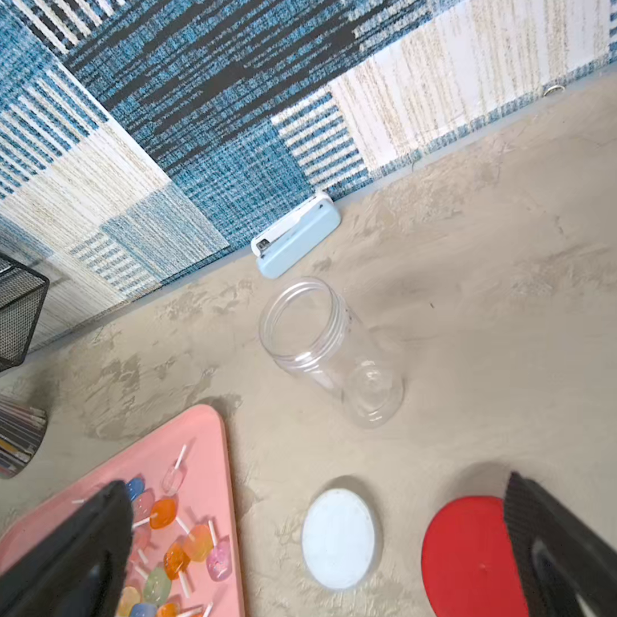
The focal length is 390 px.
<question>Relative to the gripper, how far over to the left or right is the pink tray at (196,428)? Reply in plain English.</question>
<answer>To line the gripper up with the pink tray, it needs to move 12.4 centimetres to the left.</answer>
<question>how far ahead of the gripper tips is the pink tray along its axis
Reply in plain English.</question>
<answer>To be level with the pink tray, the gripper must still advance 21.6 centimetres.</answer>
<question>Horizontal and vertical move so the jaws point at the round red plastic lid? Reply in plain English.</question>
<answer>The horizontal and vertical correction to target the round red plastic lid is 7.6 centimetres to the right and 12.1 centimetres down.</answer>
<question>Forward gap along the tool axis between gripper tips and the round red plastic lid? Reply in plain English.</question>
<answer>Depth-wise, along the approach, the round red plastic lid lies in front of the fingers by 5.5 centimetres.</answer>
